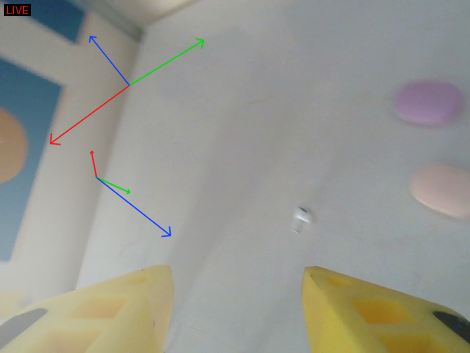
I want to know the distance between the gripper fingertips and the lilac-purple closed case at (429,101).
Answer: Around 29.3 cm to the lilac-purple closed case at (429,101).
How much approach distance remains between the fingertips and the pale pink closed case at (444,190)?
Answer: The pale pink closed case at (444,190): 16.0 cm.
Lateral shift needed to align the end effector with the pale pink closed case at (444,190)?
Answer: I'd say 18.9 cm right.
